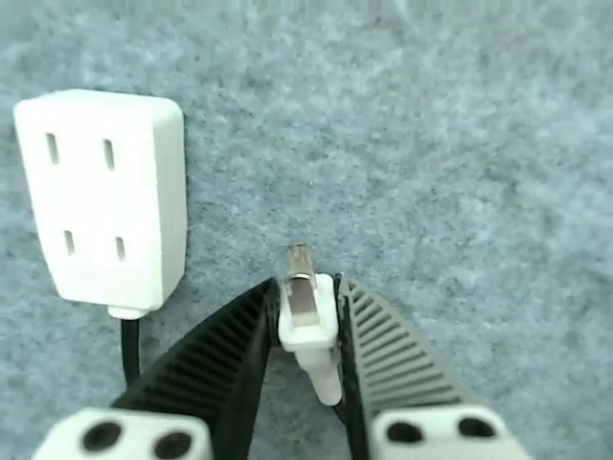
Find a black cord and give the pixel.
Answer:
(130,349)

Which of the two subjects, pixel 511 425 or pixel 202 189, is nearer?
pixel 202 189

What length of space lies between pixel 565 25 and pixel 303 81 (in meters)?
0.06

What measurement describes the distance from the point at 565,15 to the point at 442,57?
27mm

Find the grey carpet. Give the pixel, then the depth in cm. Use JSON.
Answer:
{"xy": [460, 145], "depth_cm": 10.5}

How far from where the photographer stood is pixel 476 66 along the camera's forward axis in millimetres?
97

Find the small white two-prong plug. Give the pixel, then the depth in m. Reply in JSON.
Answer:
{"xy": [306, 322], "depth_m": 0.112}

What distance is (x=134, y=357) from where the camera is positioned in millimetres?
126

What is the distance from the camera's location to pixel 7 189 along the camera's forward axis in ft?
0.38

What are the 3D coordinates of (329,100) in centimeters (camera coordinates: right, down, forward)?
(0.5, -3.1, 10.1)

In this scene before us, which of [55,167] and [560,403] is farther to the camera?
[560,403]

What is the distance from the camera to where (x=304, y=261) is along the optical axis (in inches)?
4.38

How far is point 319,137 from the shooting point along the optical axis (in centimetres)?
10.5

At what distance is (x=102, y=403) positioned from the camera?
0.486ft

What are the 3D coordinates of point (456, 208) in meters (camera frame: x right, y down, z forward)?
(0.039, -0.006, 0.112)

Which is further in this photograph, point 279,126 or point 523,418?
point 523,418

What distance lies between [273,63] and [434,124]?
1.58 inches

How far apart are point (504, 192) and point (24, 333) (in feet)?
0.48

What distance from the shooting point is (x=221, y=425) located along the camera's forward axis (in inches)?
3.13

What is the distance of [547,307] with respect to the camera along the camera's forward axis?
125 mm

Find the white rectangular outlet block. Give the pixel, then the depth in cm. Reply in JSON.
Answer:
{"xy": [101, 197], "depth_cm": 9.5}
